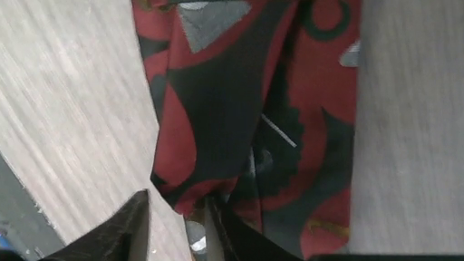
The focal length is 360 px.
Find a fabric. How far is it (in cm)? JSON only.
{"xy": [247, 25], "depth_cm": 9.6}
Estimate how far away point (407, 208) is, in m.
0.12
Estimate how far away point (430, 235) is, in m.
0.12
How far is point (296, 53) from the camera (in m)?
0.10
